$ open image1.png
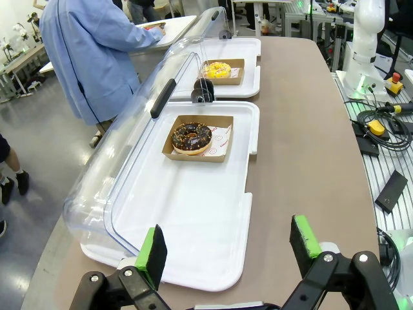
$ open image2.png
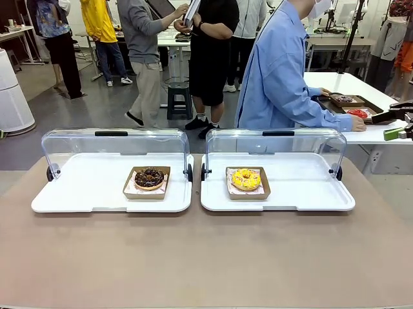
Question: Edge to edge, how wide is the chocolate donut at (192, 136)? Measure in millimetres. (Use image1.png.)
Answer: 92

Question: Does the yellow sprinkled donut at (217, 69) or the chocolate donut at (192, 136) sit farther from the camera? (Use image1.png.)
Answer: yellow sprinkled donut

